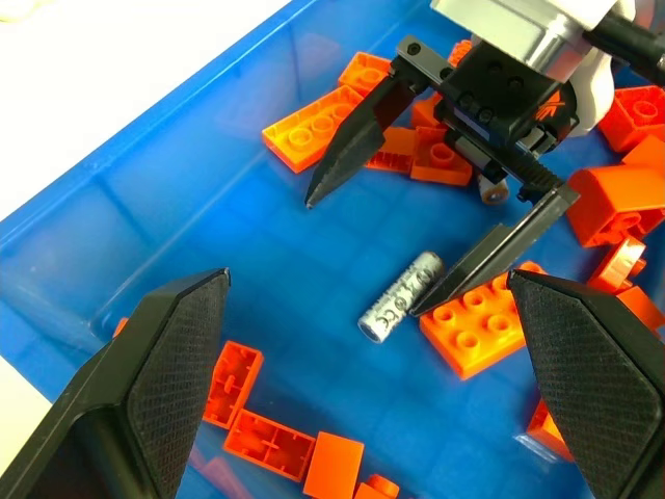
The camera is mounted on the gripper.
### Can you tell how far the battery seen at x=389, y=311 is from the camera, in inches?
Looks like 6.9in.

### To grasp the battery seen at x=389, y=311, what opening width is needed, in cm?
1.2cm or so.

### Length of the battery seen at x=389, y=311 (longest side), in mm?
Roughly 49mm.

